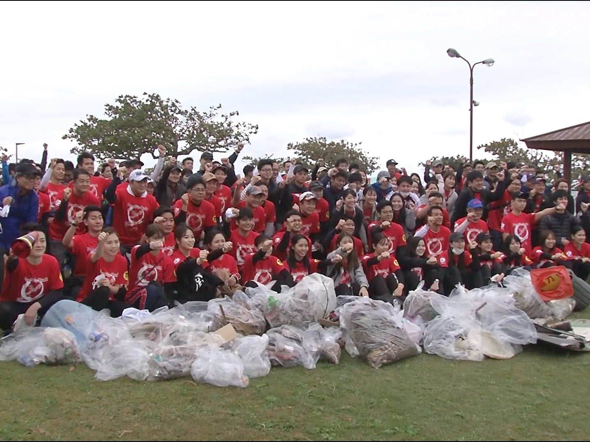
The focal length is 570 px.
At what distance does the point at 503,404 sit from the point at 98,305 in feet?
11.7

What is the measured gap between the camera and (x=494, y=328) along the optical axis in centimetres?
540

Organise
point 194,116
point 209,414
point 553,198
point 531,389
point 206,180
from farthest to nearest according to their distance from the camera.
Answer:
1. point 194,116
2. point 553,198
3. point 206,180
4. point 531,389
5. point 209,414

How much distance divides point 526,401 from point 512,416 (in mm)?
335

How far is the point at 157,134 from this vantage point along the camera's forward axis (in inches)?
818

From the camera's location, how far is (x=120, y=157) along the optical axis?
20613 mm

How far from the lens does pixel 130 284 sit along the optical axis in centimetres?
578

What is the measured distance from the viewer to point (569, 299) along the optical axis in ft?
22.2

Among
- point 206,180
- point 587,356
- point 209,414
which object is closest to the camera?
point 209,414

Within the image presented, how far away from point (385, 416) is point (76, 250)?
3.54m

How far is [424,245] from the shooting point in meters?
6.94

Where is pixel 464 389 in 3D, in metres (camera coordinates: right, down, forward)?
(1.26, 1.26, 4.28)

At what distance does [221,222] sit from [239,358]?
9.73 ft

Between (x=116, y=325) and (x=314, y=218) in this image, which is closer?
(x=116, y=325)

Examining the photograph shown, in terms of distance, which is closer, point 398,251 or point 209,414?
point 209,414

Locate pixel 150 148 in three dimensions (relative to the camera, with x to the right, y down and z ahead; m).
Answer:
(-5.29, -2.67, 20.82)

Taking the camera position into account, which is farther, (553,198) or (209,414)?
(553,198)

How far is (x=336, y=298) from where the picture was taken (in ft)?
18.5

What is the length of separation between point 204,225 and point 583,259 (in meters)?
5.38

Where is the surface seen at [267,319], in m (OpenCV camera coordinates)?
(-0.26, 0.91, 5.26)

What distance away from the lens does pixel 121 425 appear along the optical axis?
346 centimetres

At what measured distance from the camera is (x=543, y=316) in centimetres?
646

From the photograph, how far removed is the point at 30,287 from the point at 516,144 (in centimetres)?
2637
